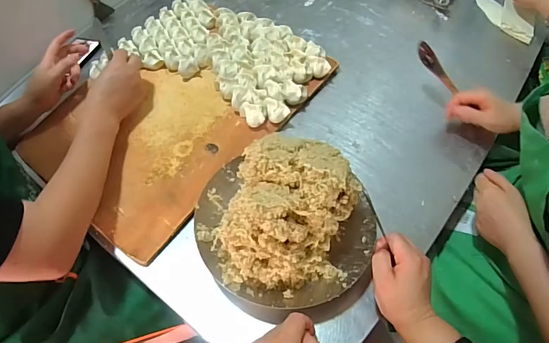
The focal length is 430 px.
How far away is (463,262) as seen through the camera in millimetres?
594

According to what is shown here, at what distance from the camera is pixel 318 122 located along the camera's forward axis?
0.684m

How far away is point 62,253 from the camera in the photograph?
448mm

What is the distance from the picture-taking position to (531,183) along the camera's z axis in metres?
0.486

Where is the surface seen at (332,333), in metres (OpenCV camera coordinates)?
(0.074, 0.194, 0.498)

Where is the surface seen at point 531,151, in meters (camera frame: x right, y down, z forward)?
(0.320, -0.044, 0.469)

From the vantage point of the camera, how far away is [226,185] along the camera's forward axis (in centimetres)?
56.4

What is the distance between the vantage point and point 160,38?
74.6 cm

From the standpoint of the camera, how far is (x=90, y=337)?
1.794 feet

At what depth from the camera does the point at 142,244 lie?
550mm

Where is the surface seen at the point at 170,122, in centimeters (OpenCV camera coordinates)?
(-16.1, -8.0, 66.6)

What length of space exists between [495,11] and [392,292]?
77.7 cm

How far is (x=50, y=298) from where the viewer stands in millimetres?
524
